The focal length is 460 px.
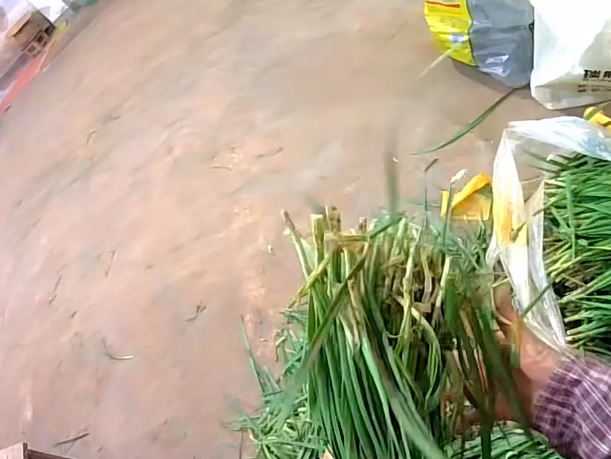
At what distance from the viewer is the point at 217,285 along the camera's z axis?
116.9 cm

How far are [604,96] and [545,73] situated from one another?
0.529 feet

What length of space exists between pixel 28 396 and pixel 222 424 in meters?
0.975

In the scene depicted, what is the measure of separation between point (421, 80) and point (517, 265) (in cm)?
68.9

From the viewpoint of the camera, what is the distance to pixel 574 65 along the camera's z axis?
0.788 m

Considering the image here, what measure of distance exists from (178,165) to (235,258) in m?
0.542

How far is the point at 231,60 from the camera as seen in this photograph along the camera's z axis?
175.2 centimetres

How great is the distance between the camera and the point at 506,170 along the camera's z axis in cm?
73.2

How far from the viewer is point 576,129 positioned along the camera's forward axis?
66.3 centimetres

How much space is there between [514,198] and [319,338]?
20.85 inches

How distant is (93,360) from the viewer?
1.275 meters

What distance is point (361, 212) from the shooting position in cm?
106.5

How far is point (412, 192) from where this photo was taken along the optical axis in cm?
100.8

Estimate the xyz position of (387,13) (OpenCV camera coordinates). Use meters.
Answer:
(0.249, -0.754, 1.459)

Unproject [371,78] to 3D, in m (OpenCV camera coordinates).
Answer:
(0.176, -0.443, 1.284)

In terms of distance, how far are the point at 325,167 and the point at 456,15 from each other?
0.511 metres

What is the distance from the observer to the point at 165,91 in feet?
6.160

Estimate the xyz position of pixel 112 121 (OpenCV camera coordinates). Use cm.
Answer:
(-92.5, -54.0, 203.9)
